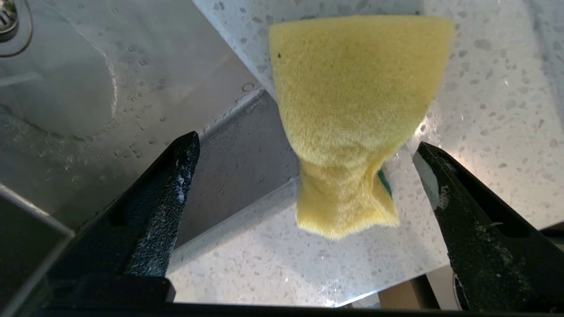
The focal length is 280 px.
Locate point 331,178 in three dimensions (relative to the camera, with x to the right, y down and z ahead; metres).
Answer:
(0.021, 0.008, 0.125)

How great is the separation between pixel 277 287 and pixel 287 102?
143 mm

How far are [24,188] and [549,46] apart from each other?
0.596 metres

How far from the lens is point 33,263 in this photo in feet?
1.460

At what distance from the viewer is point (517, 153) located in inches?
5.45

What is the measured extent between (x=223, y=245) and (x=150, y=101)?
0.232 meters

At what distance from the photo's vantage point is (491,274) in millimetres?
72

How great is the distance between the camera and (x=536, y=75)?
11.9 centimetres

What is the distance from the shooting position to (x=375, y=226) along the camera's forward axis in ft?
0.545

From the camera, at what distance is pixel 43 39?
31.0cm

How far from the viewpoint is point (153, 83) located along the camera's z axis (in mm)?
326

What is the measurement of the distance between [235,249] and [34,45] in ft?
1.106

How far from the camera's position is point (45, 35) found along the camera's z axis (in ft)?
1.011

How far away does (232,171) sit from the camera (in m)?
0.247

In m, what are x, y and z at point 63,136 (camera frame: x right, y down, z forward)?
(-0.292, -0.031, 0.372)

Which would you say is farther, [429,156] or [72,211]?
[72,211]

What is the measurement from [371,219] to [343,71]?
74mm

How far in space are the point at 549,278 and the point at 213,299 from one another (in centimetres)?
20.4

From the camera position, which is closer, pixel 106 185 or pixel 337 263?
pixel 337 263

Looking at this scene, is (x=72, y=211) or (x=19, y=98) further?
(x=72, y=211)

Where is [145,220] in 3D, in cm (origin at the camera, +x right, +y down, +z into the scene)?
(-3.6, 1.6, 7.5)

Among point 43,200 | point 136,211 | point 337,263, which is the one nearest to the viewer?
point 136,211

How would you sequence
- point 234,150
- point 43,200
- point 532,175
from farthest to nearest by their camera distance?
point 43,200
point 234,150
point 532,175
